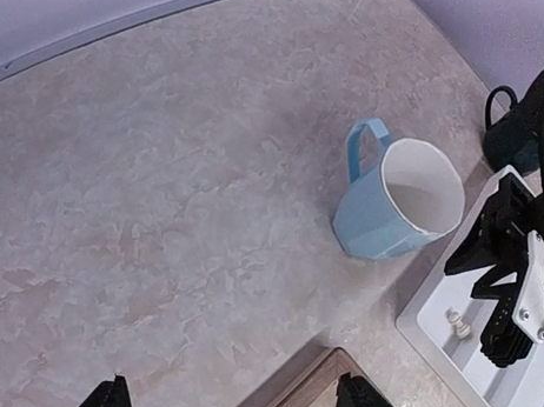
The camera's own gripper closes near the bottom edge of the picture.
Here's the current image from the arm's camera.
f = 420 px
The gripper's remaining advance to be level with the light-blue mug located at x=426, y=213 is 231 mm.
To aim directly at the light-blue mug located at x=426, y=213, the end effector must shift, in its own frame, down.
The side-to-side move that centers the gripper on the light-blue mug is 175 mm to the right.
